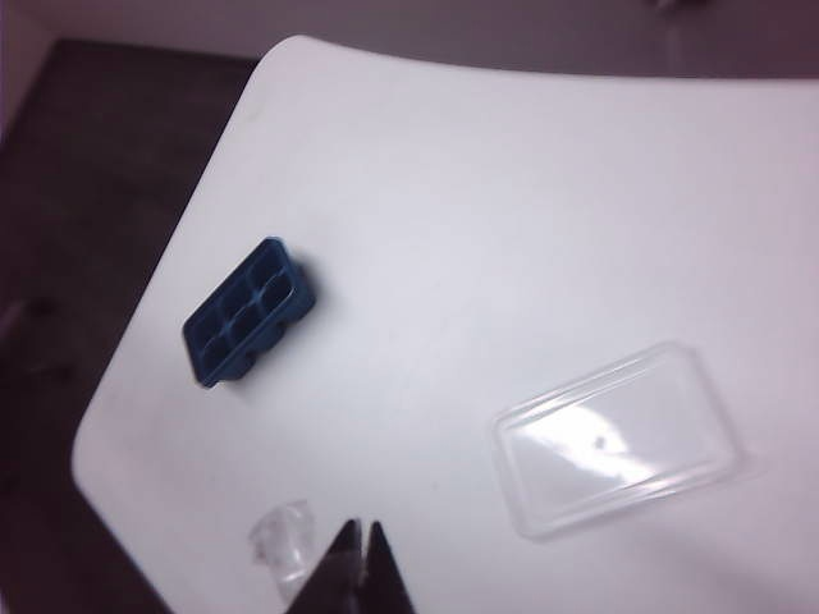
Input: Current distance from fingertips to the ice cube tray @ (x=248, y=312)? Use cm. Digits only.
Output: 36.5
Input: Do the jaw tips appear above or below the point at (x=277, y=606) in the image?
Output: above
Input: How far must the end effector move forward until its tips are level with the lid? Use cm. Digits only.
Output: 15.4
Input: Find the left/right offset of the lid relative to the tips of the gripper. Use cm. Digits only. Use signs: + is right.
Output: 10.6
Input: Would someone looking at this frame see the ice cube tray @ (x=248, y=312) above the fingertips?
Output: yes
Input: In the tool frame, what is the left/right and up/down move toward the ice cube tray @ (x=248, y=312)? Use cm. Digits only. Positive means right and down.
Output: (-12.4, 15.3)
